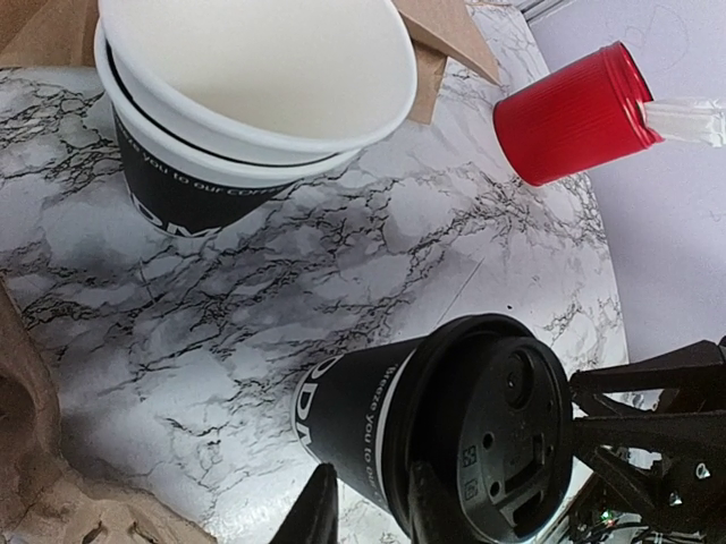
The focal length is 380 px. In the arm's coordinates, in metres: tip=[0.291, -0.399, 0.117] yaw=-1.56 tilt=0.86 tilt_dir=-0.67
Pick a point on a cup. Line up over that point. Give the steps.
Cup: at (579, 119)
Where the gripper would land: (249, 420)
Offset right in the image ≈ 0.247 m
Offset up in the image ≈ 0.231 m
Image right, in the arm's axes = (cos(yaw), sin(yaw)) = (cos(-1.56), sin(-1.56)) = (0.011, -1.000)
Image up, in the arm's axes = (-sin(yaw), cos(yaw)) = (1.000, 0.011)
Move = offset right * image right + offset up * image up = 0.247 * (0.011, -1.000) + 0.231 * (1.000, 0.011) = (0.234, -0.244) m
Goal = tip + move = (0.291, -0.399) + (0.234, -0.244) = (0.525, -0.643) m
Length of the move = sqrt(0.234^2 + (-0.244)^2) = 0.338 m
Lined up to begin with (within 0.02 m)? 0.338 >= 0.02, so no
